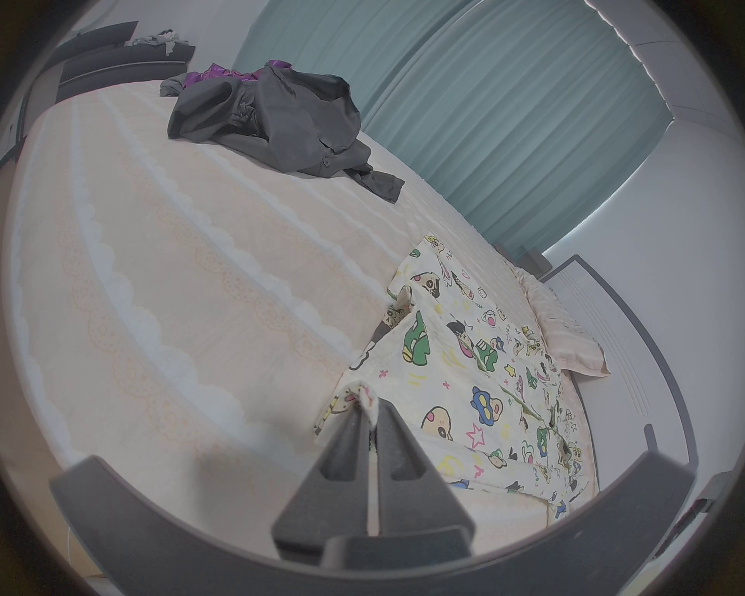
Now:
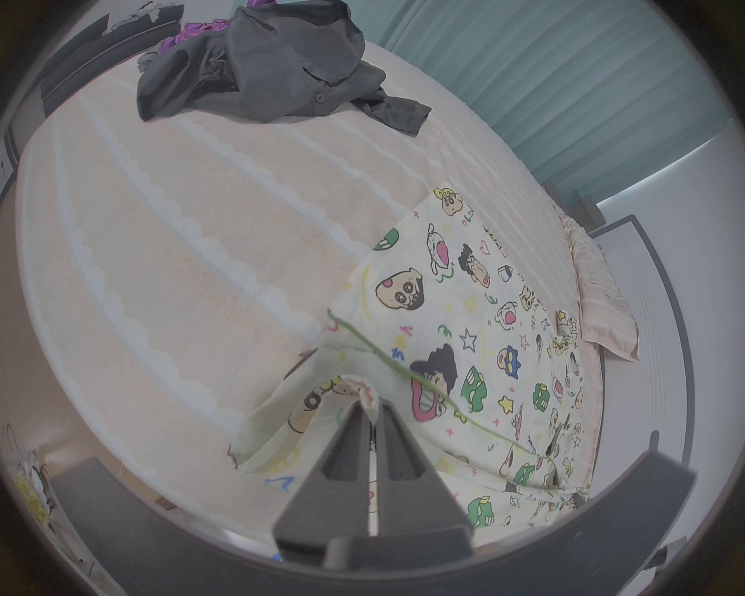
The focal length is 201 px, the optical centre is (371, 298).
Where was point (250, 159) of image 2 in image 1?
[274, 197]
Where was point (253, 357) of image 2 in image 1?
[289, 365]
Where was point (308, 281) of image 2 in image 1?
[335, 301]
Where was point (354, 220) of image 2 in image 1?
[364, 259]
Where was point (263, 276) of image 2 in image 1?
[296, 291]
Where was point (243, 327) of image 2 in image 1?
[278, 334]
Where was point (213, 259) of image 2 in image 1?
[247, 268]
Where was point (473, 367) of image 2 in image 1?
[475, 384]
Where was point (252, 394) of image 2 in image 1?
[288, 405]
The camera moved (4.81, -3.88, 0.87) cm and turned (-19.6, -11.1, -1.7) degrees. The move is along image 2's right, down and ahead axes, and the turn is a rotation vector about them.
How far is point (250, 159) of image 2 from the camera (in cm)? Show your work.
Same point in image 1: (274, 197)
Lens distortion: too large to triangulate
Depth by eye ≈ 14.6 cm
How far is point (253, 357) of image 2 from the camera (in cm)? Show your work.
Same point in image 1: (289, 365)
Lens distortion: too large to triangulate
Depth by eye ≈ 11.1 cm
